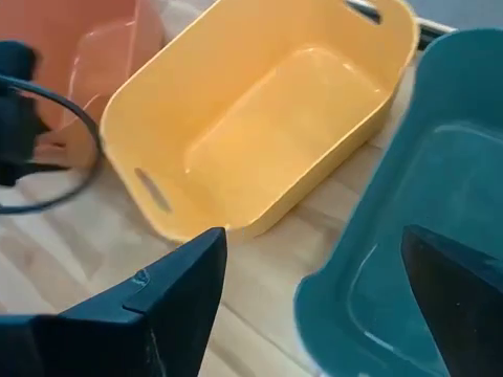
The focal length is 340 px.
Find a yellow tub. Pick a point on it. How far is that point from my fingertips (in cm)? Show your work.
Where the fingertips would meet: pixel (324, 246), depth ≈ 10.9 cm
Yellow tub: pixel (254, 104), depth ≈ 41.8 cm
Ahead = object depth - fingertip depth = 41.8 - 10.9 = 30.9 cm
Right of the fingertips ≈ -5.7 cm
Down from the fingertips ≈ -12.1 cm
Total distance = sqrt(ahead^2 + right^2 + down^2) = sqrt(30.9^2 + (-5.7)^2 + (-12.1)^2) = 33.7 cm
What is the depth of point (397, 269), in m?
0.324
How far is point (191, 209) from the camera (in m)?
0.383
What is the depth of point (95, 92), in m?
0.502
